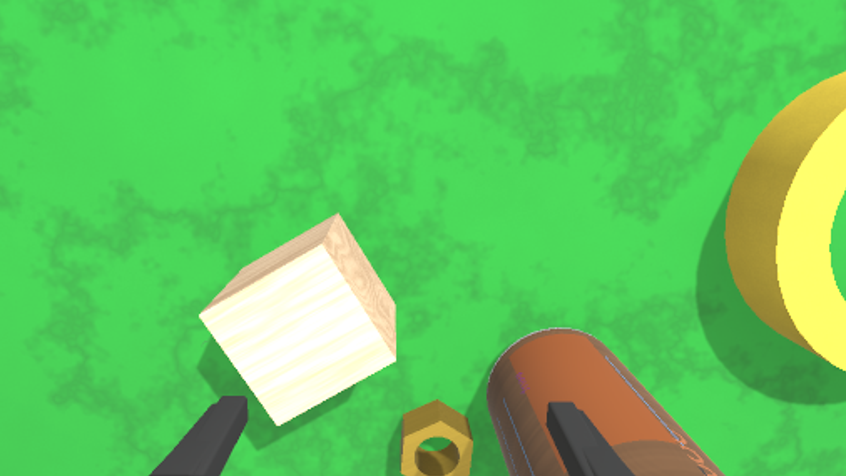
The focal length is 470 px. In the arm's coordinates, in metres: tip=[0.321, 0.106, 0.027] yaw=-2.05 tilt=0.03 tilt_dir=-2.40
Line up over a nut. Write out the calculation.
Nut: pixel (442, 460)
Spot straight below the gripper: (395, 301)
Gap right in the picture ≈ 0.019 m
Gap up in the picture ≈ -0.062 m
Picture right, in the arm's axes = (cos(yaw), sin(yaw)) = (cos(-2.05), sin(-2.05)) = (-0.461, -0.887)
Picture up, in the arm's axes = (-sin(yaw), cos(yaw)) = (0.887, -0.461)
Move = gap right * picture right + gap up * picture up = 0.019 * (-0.461, -0.887) + (-0.062) * (0.887, -0.461) = (-0.064, 0.012) m
Target = tip + move = (0.321, 0.106) + (-0.064, 0.012) = (0.257, 0.118) m
Length of the move = sqrt((-0.064)^2 + 0.012^2) = 0.065 m
Lined up to begin with (within 0.02 m)? 0.065 >= 0.02, so no
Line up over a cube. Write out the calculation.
Cube: pixel (305, 321)
Spot straight below the gripper: (395, 301)
Gap right in the picture ≈ -0.026 m
Gap up in the picture ≈ 0.011 m, ignoring height (the point only appears below the landing spot because of the viewpoint)
Picture right, in the arm's axes = (cos(yaw), sin(yaw)) = (cos(-2.05), sin(-2.05)) = (-0.461, -0.887)
Picture up, in the arm's axes = (-sin(yaw), cos(yaw)) = (0.887, -0.461)
Move = gap right * picture right + gap up * picture up = -0.026 * (-0.461, -0.887) + 0.011 * (0.887, -0.461) = (0.022, 0.018) m
Target = tip + move = (0.321, 0.106) + (0.022, 0.018) = (0.343, 0.124) m
Length of the move = sqrt(0.022^2 + 0.018^2) = 0.028 m
Lined up to begin with (within 0.02 m)? 0.028 >= 0.02, so no
